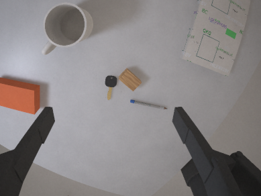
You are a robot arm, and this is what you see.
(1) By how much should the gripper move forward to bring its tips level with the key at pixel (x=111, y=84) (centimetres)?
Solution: about 21 cm
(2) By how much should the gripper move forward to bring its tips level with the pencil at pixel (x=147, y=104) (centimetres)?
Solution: about 21 cm
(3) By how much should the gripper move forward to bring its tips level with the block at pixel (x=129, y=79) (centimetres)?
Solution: about 20 cm
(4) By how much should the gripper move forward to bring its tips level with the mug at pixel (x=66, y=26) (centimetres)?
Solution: about 21 cm
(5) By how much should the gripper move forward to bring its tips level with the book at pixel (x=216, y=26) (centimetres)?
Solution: about 20 cm
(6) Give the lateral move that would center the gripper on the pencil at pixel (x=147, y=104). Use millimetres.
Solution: right 76 mm
